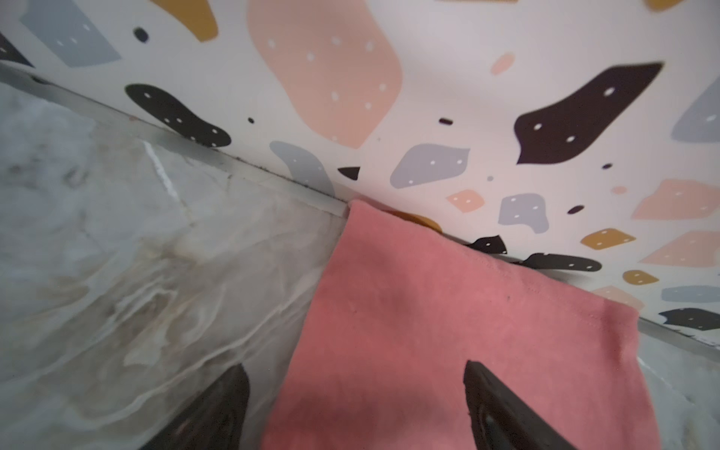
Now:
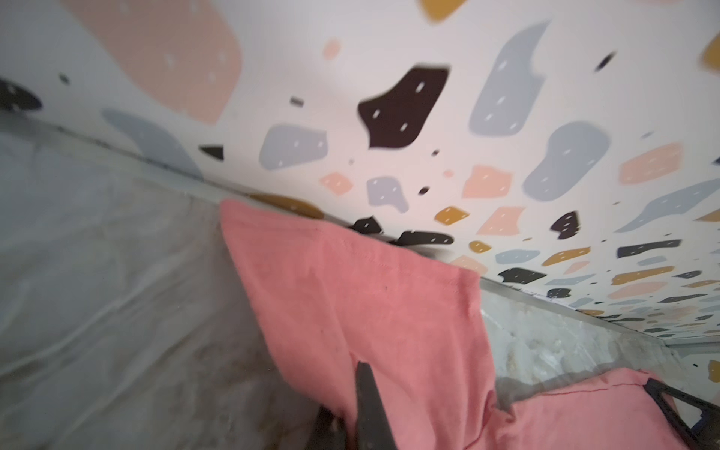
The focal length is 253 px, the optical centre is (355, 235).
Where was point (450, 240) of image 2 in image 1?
[596, 266]
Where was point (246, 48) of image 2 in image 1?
[407, 75]
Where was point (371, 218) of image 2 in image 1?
[496, 237]
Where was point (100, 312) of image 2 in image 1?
[269, 315]
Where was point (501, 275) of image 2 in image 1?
[664, 314]
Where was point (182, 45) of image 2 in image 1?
[349, 80]
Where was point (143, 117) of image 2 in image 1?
[299, 145]
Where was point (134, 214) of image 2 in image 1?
[291, 230]
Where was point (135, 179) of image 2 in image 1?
[291, 199]
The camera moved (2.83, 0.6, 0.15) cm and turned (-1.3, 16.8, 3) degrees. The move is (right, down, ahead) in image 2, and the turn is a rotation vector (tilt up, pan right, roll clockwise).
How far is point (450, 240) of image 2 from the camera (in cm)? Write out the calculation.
In image 1: (596, 266)
Lens distortion: small
Without the rotation = (596, 266) rotated by (1.3, -16.8, -3) degrees = (483, 246)
Parallax in x = 483 - 450 = 33 px
Pixels from centre = 483 - 355 = 128 px
Depth = (focal length * move right - pixels from centre * move ahead) / parallax = (253 * 2.83 - 128 * 0.15) / 33 = (715.99 - 19.2) / 33 = 696.79 / 33 = 21.1 cm
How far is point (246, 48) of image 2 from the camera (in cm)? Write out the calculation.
In image 1: (407, 75)
Lens distortion: small, but non-square pixels can throw off triangulation
Depth: about 9.2 cm
